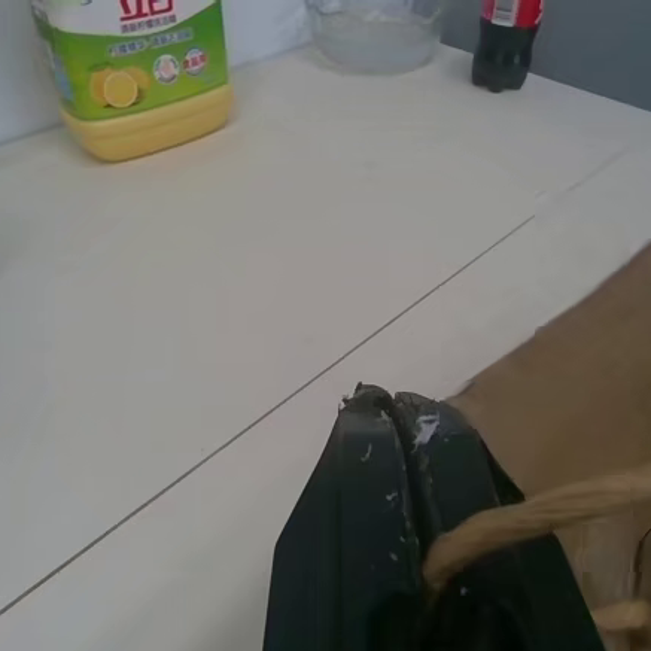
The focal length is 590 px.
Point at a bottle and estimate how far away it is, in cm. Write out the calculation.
Pixel: (140, 66)
Endpoints: (55, 83), (226, 61)
Span in pixels = √((226 − 55)² + (83 − 61)²) = 172 px
Real span ≈ 14.6 cm
Distance from the camera = focal length × real span / span in pixels = 590 × 14.6 / 172 = 50.1 cm
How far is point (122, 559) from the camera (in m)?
0.269
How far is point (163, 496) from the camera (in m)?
0.292
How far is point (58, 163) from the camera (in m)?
0.526
